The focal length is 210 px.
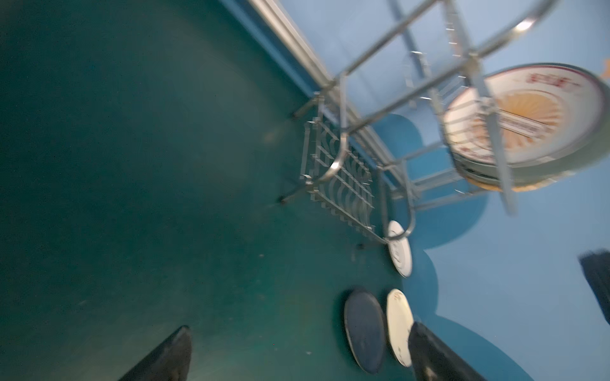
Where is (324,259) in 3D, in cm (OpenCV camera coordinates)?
(5.2, 10.0, 46.8)

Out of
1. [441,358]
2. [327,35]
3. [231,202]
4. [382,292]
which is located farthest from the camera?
[382,292]

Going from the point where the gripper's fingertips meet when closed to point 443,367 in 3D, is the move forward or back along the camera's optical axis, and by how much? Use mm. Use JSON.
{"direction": "back", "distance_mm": 22}

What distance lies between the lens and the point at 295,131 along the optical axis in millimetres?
499

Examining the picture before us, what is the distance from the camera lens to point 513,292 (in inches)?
24.22

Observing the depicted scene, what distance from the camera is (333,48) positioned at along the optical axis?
0.50 m

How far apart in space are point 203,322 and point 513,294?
2.680ft

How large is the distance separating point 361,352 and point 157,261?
44.5cm

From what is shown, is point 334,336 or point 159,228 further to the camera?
point 334,336

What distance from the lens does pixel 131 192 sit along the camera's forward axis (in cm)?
24.7

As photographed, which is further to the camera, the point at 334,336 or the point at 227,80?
the point at 334,336

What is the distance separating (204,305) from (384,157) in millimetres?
658

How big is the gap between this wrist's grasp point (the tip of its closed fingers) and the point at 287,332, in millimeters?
297

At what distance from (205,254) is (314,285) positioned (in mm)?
224

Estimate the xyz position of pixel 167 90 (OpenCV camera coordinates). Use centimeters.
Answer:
(-18.9, -16.0, 30.5)

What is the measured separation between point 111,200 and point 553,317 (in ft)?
3.13

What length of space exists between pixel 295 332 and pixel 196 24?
0.52 m

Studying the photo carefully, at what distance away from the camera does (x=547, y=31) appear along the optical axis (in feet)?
1.51

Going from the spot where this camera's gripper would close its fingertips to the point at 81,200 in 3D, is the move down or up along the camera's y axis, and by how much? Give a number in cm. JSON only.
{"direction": "up", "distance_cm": 6.1}

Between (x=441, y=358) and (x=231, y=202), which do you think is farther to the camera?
(x=231, y=202)

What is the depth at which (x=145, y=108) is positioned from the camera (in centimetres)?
27.9

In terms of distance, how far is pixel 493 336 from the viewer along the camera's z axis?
613 millimetres

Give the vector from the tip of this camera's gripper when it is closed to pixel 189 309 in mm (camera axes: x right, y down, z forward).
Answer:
(-135, 61, 168)

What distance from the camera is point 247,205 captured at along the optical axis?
35.7 centimetres

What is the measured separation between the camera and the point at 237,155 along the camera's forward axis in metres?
0.36

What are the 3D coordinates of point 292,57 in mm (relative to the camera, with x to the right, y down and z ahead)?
(-19, -335, 503)

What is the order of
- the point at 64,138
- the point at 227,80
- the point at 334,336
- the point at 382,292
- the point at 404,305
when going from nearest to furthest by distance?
the point at 64,138 < the point at 227,80 < the point at 334,336 < the point at 382,292 < the point at 404,305
